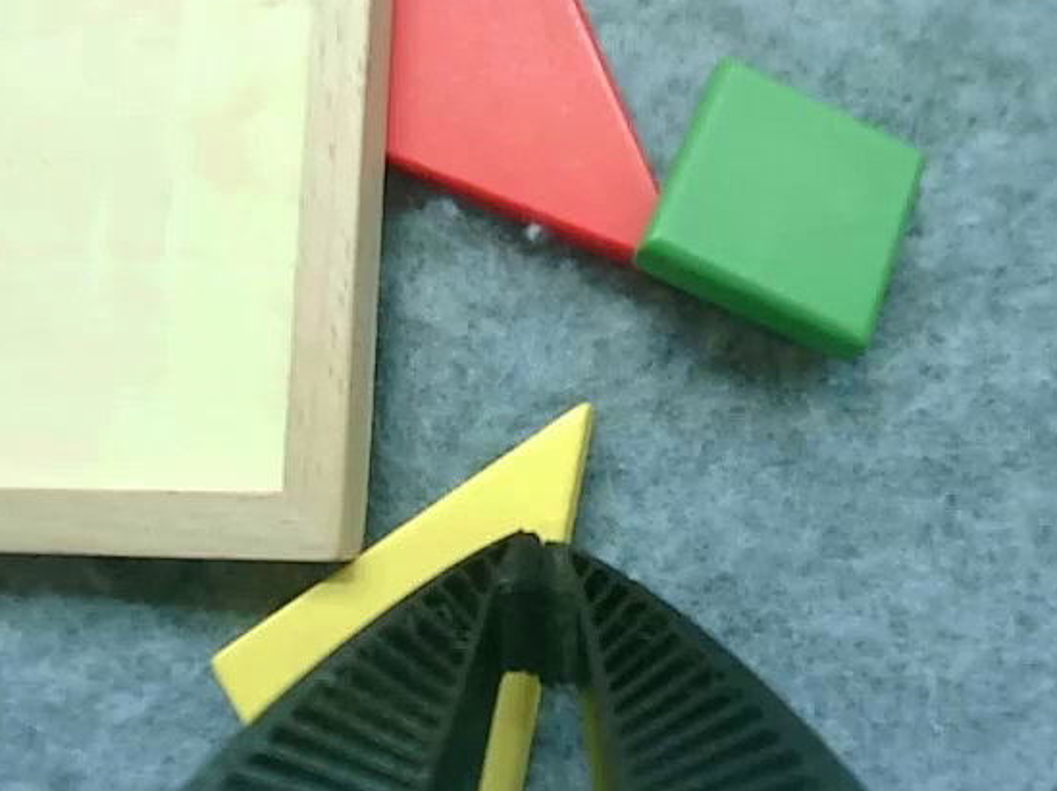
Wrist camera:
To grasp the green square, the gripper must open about 3.4 cm.
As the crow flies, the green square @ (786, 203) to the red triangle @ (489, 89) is 5.2 cm.
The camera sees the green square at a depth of 12.5 cm.
